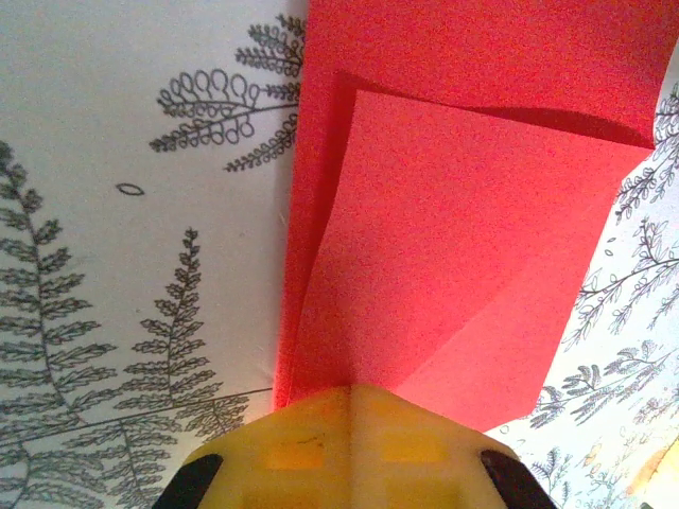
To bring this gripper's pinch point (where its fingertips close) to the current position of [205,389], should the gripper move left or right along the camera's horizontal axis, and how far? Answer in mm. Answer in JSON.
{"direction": "left", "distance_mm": 27}

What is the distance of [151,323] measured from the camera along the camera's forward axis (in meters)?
0.064

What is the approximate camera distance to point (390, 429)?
71 mm

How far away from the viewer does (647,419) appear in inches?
8.47

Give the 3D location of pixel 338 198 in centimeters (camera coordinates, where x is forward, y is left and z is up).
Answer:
(7.1, 0.1, 1.0)

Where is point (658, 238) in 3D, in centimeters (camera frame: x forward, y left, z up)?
(13.7, -10.5, 0.6)

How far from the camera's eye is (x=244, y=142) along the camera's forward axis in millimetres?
60

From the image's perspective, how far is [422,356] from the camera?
0.099m

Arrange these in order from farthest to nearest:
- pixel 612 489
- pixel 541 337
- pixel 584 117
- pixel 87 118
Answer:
pixel 612 489
pixel 541 337
pixel 584 117
pixel 87 118

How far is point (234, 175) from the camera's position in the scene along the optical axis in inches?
2.42

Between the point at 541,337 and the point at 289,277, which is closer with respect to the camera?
the point at 289,277

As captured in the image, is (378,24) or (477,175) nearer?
(378,24)

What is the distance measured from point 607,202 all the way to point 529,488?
0.087 m

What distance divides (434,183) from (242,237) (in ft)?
0.123

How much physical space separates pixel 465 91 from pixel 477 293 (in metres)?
0.047

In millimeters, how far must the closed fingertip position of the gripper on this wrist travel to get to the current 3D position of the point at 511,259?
52

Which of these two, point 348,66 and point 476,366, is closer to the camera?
point 348,66

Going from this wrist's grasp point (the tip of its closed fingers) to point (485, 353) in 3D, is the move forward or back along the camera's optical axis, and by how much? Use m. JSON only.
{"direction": "forward", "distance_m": 0.018}

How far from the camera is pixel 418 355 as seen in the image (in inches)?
3.84

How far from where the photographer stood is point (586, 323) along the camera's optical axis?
0.447ft

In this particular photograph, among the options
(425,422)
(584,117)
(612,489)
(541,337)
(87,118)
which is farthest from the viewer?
(612,489)

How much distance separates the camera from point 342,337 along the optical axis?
0.084 meters

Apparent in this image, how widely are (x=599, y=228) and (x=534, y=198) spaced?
3.4 cm

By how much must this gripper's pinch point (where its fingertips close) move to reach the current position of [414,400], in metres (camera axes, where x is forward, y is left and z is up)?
(0.011, -0.016, -0.002)

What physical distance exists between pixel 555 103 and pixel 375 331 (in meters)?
0.062

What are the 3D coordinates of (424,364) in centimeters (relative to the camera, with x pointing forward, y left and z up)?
(10.0, -2.0, -2.6)

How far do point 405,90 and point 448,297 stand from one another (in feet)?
0.154
